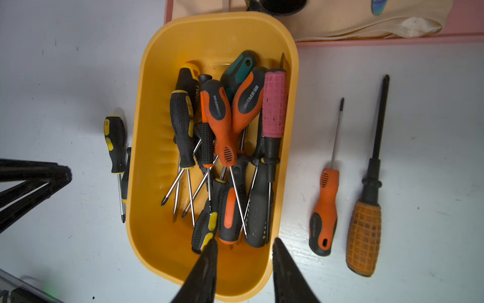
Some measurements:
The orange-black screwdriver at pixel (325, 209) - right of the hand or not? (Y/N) Y.
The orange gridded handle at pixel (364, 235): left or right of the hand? Right.
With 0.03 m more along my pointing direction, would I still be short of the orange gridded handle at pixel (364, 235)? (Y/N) Y.
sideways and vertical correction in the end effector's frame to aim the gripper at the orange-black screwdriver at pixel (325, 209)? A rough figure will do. Right 8 cm, down 4 cm.
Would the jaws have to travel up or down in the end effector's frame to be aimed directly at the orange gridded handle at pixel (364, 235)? Down.
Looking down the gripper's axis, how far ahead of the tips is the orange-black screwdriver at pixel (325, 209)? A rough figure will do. 7 cm.
